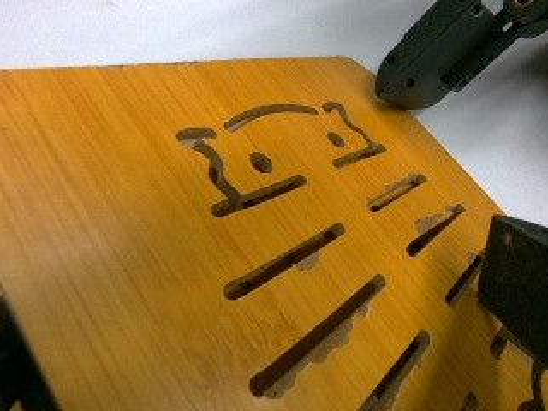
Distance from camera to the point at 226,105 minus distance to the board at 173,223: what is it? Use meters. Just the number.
0.026

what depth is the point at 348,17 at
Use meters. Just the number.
0.171

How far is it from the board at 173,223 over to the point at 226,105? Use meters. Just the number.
0.039

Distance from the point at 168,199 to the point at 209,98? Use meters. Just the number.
0.034

